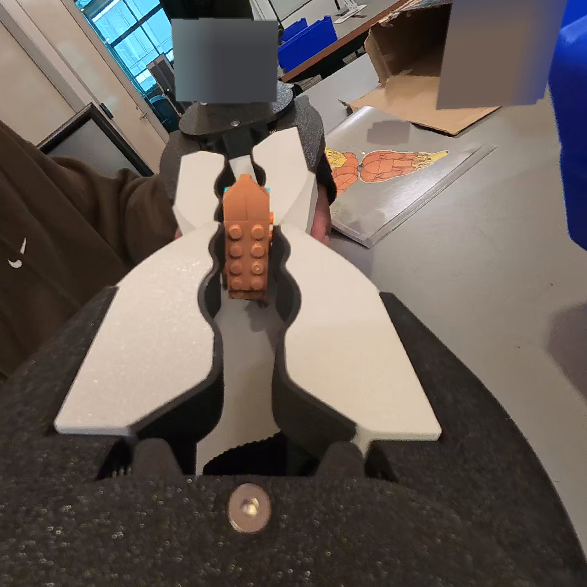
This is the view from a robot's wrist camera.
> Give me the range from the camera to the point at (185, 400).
69 mm
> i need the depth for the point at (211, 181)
181 mm
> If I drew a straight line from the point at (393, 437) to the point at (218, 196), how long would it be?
141 mm
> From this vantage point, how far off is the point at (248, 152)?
214 mm
